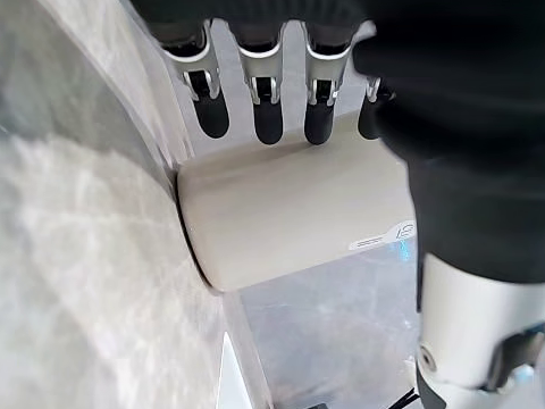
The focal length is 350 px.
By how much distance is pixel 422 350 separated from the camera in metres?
0.091

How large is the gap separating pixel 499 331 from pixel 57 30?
0.111 meters

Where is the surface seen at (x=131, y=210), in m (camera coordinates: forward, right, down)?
(0.098, -0.036, 0.002)

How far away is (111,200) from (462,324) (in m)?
0.086

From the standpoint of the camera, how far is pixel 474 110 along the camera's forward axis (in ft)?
0.181

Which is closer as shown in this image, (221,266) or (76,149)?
(76,149)

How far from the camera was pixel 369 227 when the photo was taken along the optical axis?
17.9cm

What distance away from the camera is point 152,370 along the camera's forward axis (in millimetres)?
81

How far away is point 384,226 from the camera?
18.0 centimetres

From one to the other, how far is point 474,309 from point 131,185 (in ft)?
0.306

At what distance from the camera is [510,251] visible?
2.51 inches

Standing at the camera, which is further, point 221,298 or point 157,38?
point 221,298

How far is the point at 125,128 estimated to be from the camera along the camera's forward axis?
115mm

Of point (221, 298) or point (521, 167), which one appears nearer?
point (521, 167)

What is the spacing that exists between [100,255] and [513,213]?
0.077m

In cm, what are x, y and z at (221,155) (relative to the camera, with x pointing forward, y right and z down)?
(18.0, -2.4, -2.4)

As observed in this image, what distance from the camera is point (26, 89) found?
5.8 cm

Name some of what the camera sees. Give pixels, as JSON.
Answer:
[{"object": "cup", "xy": [293, 214]}]
